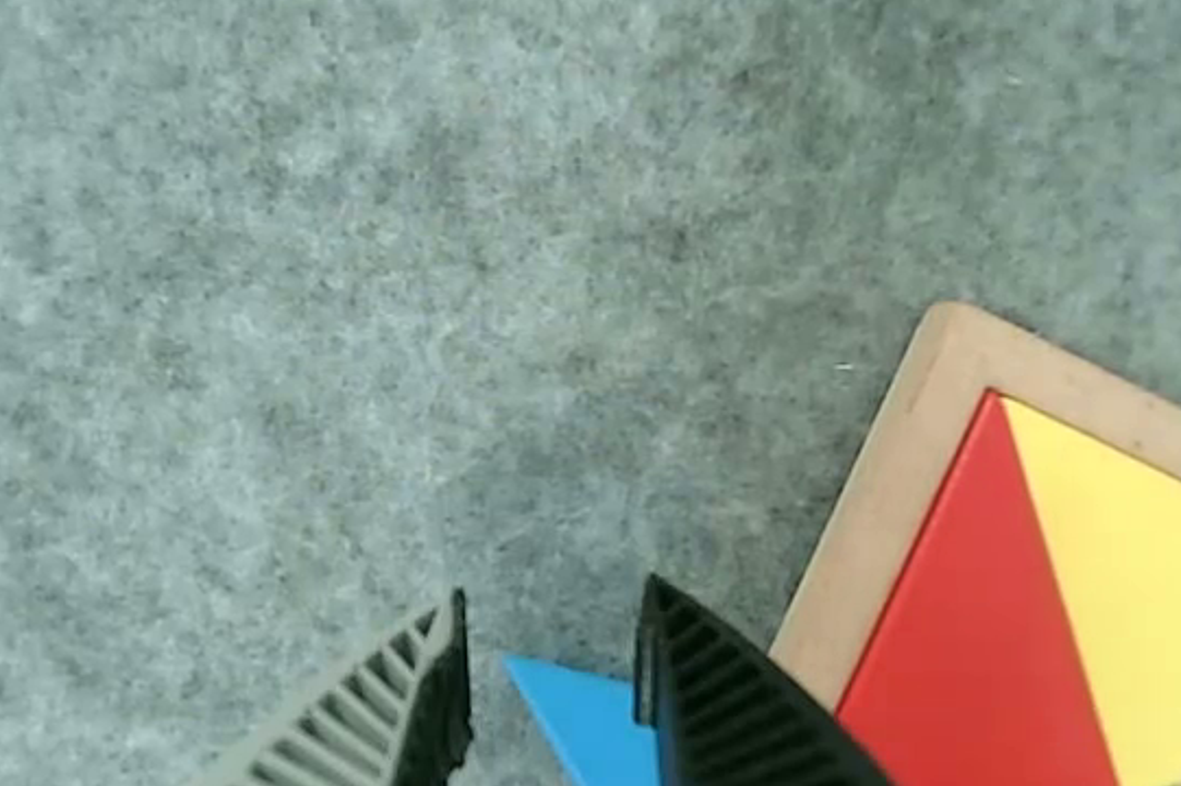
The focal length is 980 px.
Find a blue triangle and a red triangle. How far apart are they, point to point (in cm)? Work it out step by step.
Blue triangle: at (583, 710), depth ≈ 14.4 cm
Red triangle: at (968, 699), depth ≈ 14.8 cm
Offset across the image ≈ 5.8 cm
Depth offset = 14.8 - 14.4 = 0.4 cm
Total distance = sqrt(offset across the image^2 + depth offset^2) = sqrt(5.8^2 + 0.4^2) = 5.8 cm
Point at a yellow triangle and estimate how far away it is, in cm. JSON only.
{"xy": [1162, 564], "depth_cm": 15.1}
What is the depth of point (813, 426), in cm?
15.2
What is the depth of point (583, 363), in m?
0.147
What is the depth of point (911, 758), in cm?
14.8
